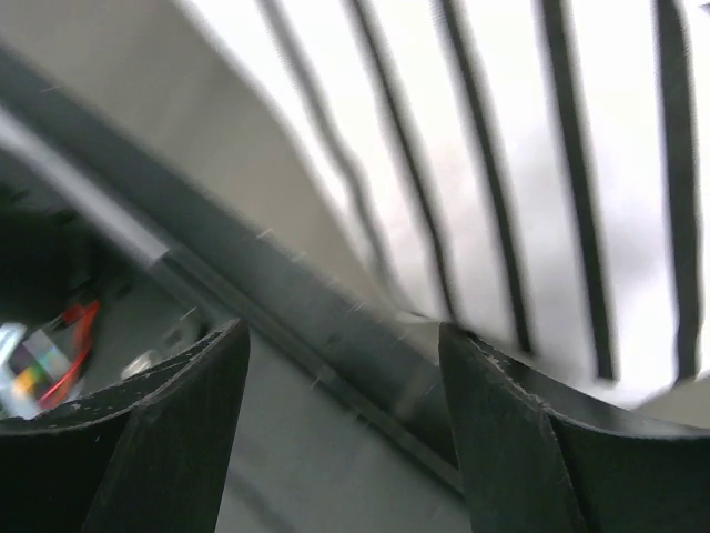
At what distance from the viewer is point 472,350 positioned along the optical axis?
112 millimetres

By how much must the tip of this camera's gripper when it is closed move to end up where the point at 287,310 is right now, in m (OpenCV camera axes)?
(-0.028, -0.001, 0.055)

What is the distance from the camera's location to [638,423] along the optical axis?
0.218 ft

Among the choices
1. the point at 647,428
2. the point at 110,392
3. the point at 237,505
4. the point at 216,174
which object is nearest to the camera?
the point at 647,428

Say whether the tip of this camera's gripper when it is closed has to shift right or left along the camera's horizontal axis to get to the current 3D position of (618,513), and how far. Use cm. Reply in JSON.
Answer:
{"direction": "right", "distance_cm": 3.8}

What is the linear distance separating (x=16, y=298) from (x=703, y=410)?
281mm

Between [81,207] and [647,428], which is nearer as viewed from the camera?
[647,428]

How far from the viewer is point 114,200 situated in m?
0.242

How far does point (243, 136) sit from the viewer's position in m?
0.215

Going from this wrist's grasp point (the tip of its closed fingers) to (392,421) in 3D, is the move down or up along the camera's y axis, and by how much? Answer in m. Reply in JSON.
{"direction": "down", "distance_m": 0.044}

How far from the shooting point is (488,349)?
114 millimetres

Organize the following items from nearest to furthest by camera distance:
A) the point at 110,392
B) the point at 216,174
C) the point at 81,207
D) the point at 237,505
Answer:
the point at 110,392
the point at 237,505
the point at 216,174
the point at 81,207

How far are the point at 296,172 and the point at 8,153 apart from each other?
20.3 cm

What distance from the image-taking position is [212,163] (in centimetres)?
22.0

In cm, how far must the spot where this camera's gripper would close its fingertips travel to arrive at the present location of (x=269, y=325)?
6.7

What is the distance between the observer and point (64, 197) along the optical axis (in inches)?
9.80

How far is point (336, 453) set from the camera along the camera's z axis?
0.180 m

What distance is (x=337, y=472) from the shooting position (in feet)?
0.587

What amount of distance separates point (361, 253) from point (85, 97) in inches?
7.96

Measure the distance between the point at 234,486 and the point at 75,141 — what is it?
0.219m

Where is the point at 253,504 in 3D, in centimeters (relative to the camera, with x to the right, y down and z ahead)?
(-4.4, 10.2, 18.8)

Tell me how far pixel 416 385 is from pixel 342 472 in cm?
4.7

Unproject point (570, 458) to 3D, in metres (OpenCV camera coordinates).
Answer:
(0.031, 0.027, 0.061)

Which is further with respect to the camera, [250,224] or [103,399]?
[250,224]

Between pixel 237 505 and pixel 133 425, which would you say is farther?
pixel 237 505

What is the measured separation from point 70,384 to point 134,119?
149mm

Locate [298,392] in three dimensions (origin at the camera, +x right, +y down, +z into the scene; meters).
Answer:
(-0.024, 0.053, 0.189)
